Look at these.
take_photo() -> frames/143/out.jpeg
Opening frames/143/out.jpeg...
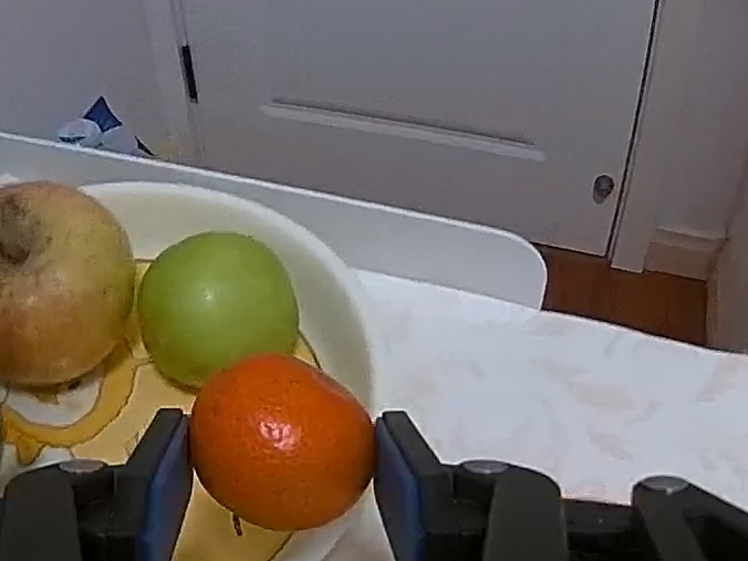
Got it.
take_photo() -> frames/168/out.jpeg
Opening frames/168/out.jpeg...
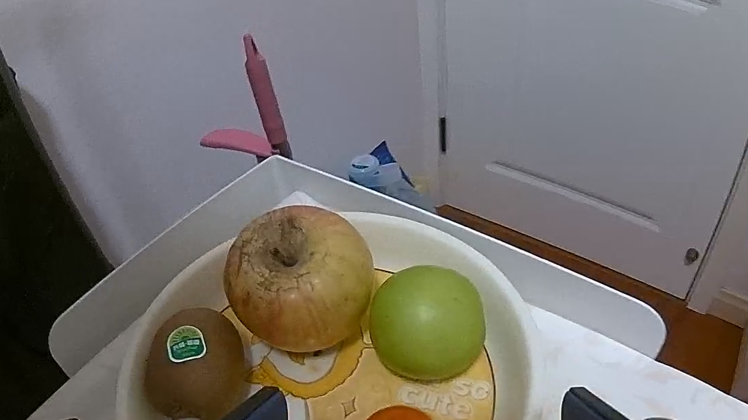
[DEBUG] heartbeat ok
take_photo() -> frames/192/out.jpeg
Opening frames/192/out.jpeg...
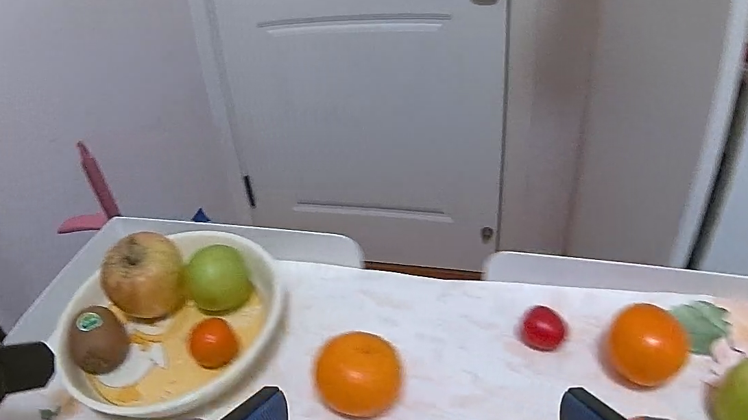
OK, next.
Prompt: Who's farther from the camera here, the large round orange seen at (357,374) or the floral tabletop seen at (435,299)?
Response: floral tabletop

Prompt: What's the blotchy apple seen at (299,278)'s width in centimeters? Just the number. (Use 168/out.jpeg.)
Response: 7.1

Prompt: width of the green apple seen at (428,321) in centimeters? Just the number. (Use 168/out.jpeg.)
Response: 5.2

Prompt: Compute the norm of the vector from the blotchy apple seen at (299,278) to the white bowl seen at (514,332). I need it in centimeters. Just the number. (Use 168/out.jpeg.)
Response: 10.1

